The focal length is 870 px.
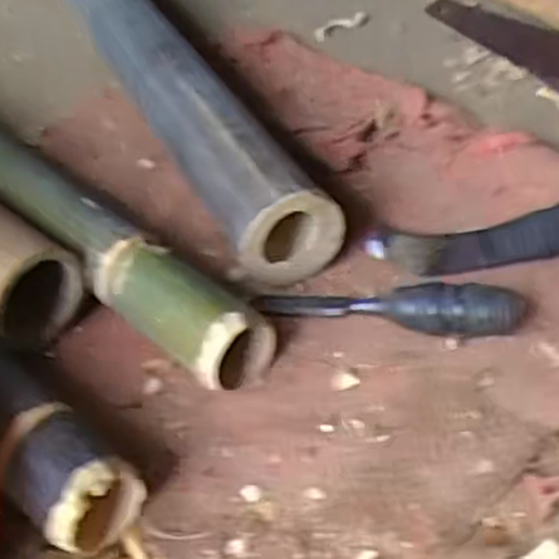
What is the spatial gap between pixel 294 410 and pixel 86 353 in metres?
0.163

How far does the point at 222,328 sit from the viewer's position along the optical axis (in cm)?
56.3

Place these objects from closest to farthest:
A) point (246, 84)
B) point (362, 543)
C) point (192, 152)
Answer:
point (362, 543), point (192, 152), point (246, 84)

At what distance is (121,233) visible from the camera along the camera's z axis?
0.637m

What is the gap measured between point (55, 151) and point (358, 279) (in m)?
0.337

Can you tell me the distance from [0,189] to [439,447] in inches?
15.49

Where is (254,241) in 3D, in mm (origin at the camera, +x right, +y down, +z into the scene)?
(-18, -27, 619)

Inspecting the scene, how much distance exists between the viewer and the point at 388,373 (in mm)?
597

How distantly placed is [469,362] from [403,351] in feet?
0.147

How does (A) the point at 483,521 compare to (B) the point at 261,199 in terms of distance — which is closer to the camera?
(A) the point at 483,521

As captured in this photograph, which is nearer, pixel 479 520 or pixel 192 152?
pixel 479 520

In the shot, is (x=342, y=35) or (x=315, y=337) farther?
(x=342, y=35)

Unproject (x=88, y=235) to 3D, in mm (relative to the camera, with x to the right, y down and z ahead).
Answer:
(-143, -33, 644)

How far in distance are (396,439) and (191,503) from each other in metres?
0.135

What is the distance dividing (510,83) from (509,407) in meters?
0.397

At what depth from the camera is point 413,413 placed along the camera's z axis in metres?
0.571

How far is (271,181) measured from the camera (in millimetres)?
623

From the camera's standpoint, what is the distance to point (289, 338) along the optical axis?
624mm

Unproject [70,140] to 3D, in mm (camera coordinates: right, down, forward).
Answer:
(-200, -134, 820)

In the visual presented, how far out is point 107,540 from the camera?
1.730ft

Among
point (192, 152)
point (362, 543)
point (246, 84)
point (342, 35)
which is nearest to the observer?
point (362, 543)

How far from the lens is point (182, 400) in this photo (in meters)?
0.601

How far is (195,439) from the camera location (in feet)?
1.892
